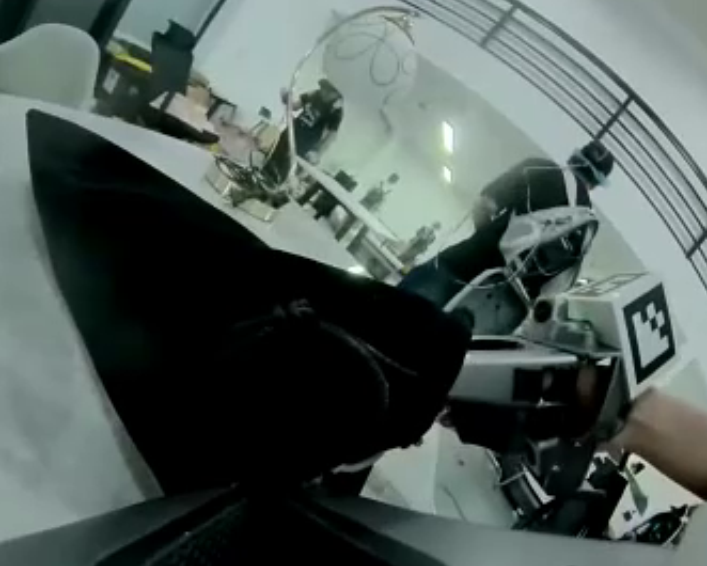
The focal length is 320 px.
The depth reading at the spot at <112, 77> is 83 inches.
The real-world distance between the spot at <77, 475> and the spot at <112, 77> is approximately 133 inches.
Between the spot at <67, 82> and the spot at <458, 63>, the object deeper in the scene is the spot at <458, 63>.
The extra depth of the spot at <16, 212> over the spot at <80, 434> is 2 inches.
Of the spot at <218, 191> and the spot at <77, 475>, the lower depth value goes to the spot at <77, 475>.
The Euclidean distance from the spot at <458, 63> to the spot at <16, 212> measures 158 inches.
